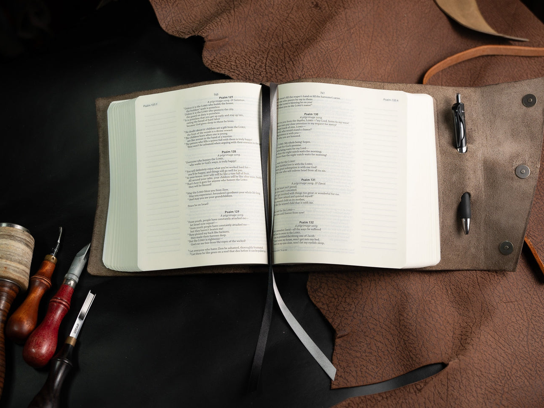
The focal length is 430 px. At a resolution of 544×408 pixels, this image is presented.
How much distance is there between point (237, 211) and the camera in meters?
0.62

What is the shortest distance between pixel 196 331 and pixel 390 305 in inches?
11.3

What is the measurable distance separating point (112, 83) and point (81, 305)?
0.39 m

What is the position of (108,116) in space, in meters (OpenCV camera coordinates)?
(-0.26, -0.14, 0.70)

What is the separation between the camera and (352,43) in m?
0.78

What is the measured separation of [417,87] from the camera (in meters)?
0.70

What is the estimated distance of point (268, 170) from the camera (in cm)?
64

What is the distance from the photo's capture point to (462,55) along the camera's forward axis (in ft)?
2.55

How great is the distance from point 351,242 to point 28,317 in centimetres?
46

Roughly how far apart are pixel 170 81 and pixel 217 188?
26 centimetres

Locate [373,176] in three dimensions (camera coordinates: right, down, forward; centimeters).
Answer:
(15, -4, 64)

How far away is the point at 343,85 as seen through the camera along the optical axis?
0.66m

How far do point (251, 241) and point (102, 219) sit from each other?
0.80 feet

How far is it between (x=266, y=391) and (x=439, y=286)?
0.30m

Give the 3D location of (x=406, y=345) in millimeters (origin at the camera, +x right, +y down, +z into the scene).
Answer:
(193, 201, 624)

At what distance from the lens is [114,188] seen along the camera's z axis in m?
0.67

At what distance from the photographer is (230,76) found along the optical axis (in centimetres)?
74

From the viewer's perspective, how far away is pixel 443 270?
667mm

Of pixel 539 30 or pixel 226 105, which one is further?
pixel 539 30

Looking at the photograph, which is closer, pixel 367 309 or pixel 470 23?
pixel 367 309
